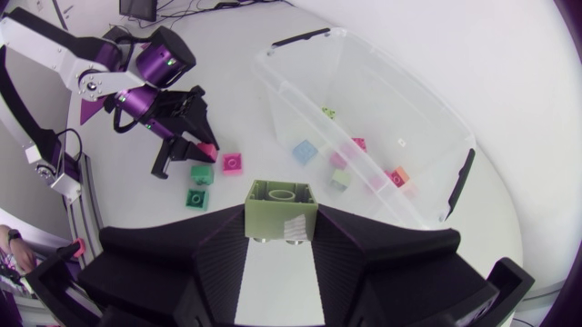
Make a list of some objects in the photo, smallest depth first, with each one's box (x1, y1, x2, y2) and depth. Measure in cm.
teal green block: [245, 180, 318, 241], 8.8 cm
pink block: [330, 153, 347, 170], 22.5 cm
light blue block: [293, 140, 317, 165], 30.1 cm
teal green block: [186, 189, 209, 211], 31.0 cm
teal green block: [191, 165, 214, 185], 31.1 cm
pink block: [385, 171, 406, 187], 33.3 cm
pink block: [197, 143, 217, 162], 33.4 cm
pink block: [223, 153, 242, 175], 34.0 cm
clear plastic bin: [255, 28, 476, 229], 35.0 cm

